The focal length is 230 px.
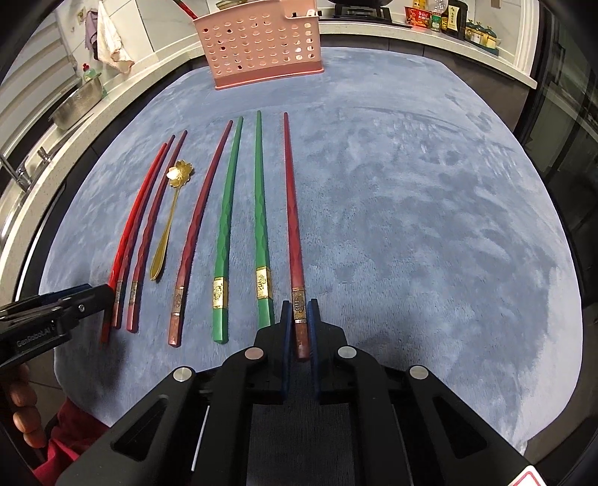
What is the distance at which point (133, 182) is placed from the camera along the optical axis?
215mm

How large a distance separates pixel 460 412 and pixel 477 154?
0.788ft

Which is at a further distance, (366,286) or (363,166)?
(363,166)

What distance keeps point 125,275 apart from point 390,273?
20.3 centimetres

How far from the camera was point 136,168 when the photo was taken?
230 mm

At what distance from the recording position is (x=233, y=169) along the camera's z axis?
188 millimetres

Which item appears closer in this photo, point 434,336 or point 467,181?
point 434,336

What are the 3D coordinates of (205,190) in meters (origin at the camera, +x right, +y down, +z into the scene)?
(-0.080, -0.051, 0.179)

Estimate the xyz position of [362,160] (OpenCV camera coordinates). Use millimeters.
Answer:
(51, -75, 178)

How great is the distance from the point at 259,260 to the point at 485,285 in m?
0.151

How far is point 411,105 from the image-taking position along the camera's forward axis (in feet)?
0.725

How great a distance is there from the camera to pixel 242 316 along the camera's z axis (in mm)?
130

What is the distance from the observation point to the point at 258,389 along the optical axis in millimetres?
63

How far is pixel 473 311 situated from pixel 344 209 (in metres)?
0.110

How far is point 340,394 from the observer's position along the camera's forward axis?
62mm

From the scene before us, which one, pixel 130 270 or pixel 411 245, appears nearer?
pixel 411 245

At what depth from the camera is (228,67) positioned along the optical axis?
0.892ft
